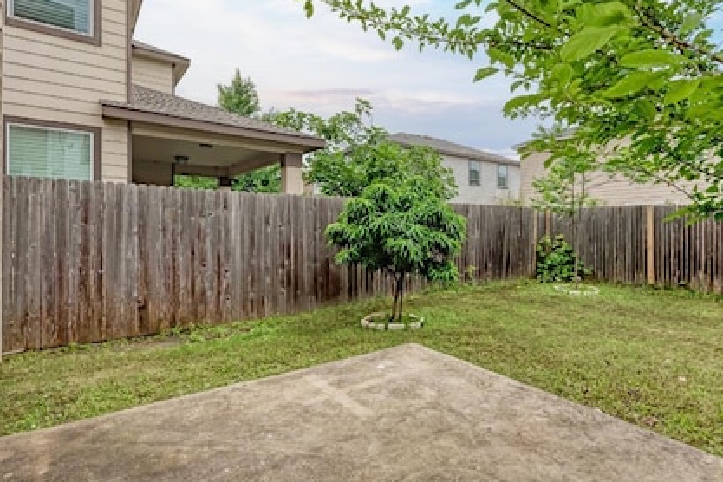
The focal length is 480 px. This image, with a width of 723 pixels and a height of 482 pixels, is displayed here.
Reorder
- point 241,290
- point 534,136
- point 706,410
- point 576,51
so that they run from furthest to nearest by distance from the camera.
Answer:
point 241,290 > point 706,410 > point 534,136 > point 576,51

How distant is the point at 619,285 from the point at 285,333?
646cm

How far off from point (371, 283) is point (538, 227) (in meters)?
4.18

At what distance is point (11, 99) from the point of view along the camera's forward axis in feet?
19.0

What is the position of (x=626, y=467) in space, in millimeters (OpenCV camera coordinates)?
(1185, 1006, 2012)

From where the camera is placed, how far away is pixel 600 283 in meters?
8.71

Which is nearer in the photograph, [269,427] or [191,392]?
[269,427]

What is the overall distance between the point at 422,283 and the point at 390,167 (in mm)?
6527

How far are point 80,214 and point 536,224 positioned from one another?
7.52 meters

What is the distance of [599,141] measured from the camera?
0.96 metres

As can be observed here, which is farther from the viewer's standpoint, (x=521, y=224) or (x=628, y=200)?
(x=628, y=200)

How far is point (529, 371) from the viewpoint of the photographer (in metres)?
3.69

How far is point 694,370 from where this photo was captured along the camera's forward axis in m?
3.58

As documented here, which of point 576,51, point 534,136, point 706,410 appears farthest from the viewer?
point 706,410

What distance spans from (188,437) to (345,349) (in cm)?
210

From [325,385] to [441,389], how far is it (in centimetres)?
75

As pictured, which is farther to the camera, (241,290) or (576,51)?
(241,290)

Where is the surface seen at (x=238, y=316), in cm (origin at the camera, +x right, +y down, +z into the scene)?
(-139, 87, 596)

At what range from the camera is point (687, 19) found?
543 millimetres

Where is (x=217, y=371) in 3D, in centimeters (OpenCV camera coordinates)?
(-108, 101, 400)

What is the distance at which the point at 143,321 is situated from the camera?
17.8ft

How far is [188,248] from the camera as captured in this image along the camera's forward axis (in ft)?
18.6

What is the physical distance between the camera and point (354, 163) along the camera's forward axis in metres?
15.5
